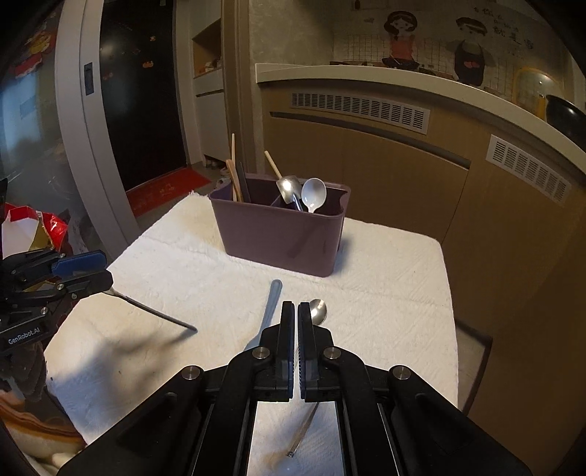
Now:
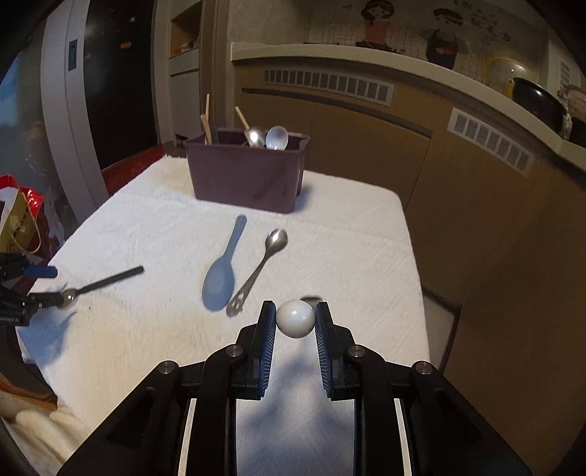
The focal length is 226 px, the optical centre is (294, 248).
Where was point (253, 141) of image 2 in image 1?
[287, 191]
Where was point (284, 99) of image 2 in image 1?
[314, 124]
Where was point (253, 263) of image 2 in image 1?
hidden
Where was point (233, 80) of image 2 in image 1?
[260, 104]
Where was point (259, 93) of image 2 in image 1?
[288, 117]
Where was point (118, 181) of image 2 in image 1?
[146, 202]
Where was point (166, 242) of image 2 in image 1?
[196, 309]
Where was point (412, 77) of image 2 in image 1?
[448, 101]
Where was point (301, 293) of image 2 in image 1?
hidden
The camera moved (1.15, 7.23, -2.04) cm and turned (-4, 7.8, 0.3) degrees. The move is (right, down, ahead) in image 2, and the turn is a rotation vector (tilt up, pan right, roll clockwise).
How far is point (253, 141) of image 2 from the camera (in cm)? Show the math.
Same point in image 1: (287, 191)
Lens distortion: too large to triangulate
Depth ≈ 32.5 cm
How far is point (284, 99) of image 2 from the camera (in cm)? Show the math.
Same point in image 1: (314, 124)
Lens distortion: too large to triangulate
Depth ≈ 79.5 cm
